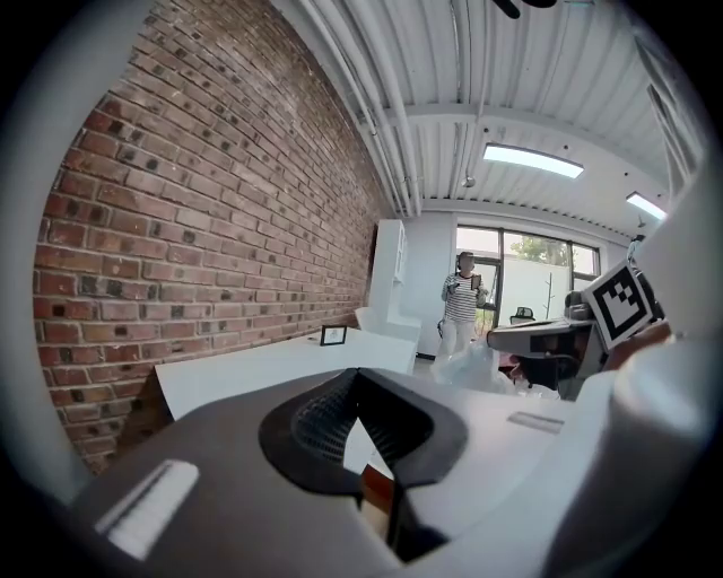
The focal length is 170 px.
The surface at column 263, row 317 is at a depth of 28.3 in.
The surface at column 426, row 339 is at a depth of 115.5 in.
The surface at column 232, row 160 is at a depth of 18.0 in.
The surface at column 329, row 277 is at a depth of 48.1 in.
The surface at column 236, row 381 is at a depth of 16.0 in.
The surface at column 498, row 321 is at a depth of 108.2 in.
